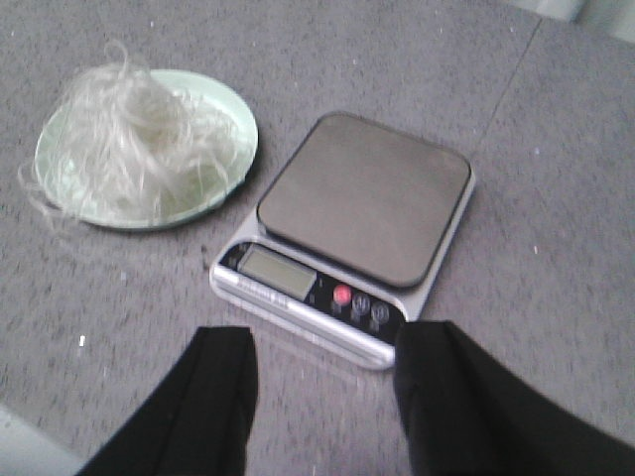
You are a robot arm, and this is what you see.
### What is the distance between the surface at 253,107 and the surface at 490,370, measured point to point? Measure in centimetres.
42.5 cm

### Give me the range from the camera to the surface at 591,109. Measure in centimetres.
50.0 cm

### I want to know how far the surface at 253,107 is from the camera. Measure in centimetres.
47.9 cm

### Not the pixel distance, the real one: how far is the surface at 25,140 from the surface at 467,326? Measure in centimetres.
41.1 cm

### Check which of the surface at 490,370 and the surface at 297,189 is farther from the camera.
the surface at 297,189

